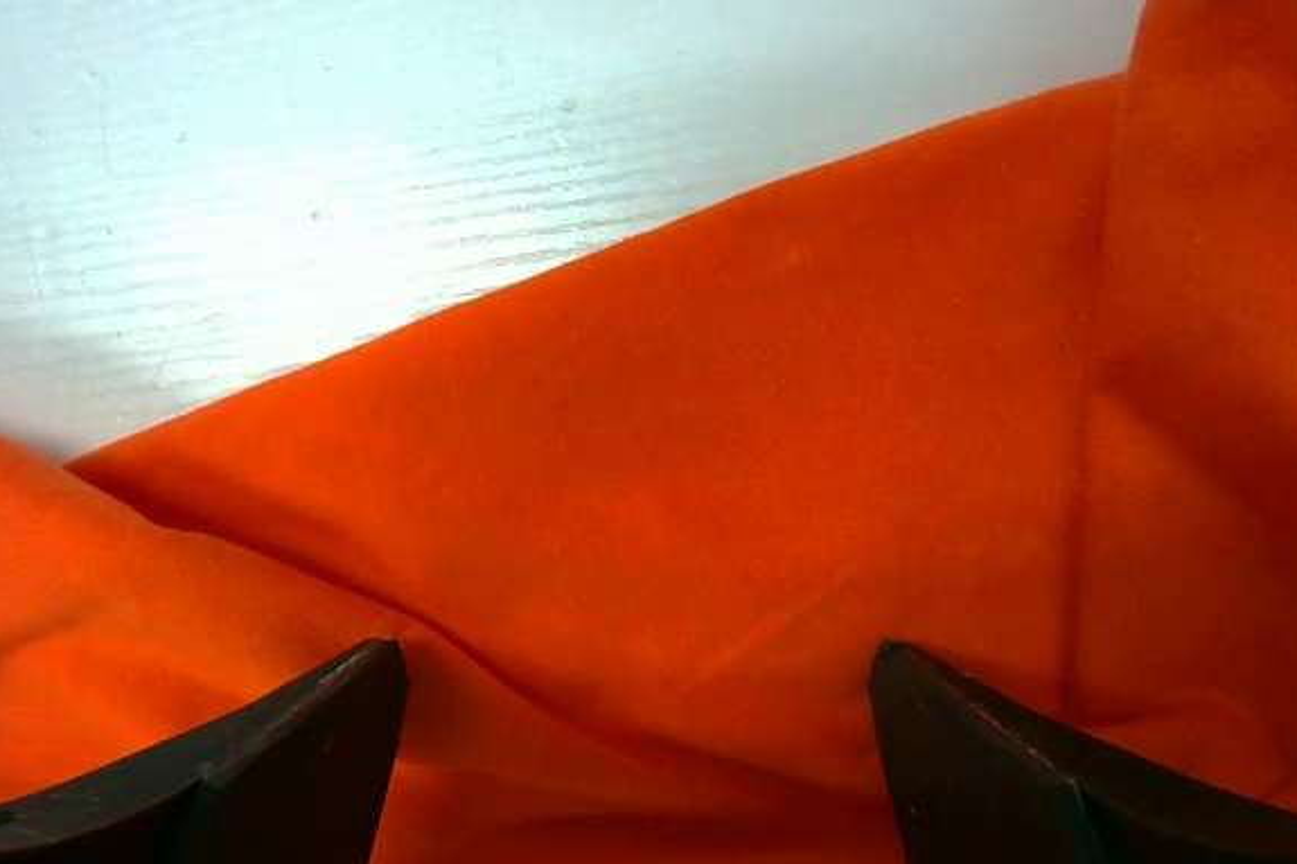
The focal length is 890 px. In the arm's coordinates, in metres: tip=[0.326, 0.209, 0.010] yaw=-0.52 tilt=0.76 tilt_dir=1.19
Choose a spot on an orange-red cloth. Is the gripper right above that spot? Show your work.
Orange-red cloth: at (993, 389)
Spot straight below the gripper: (632, 662)
Error right in the image ≈ 0.057 m
Error up in the image ≈ 0.045 m
Image right, in the arm's axes = (cos(yaw), sin(yaw)) = (cos(-0.52), sin(-0.52)) = (0.868, -0.497)
Image up, in the arm's axes = (-sin(yaw), cos(yaw)) = (0.497, 0.868)
Move = error right × image right + error up × image up = 0.057 × (0.868, -0.497) + 0.045 × (0.497, 0.868) = (0.072, 0.011) m
New position = tip + move = (0.326, 0.209) + (0.072, 0.011) = (0.398, 0.220) m
Length of the move = √(0.072² + 0.011²) = 0.073 m
Lined up (within 0.02 m)? 0.073 ≥ 0.02, so no
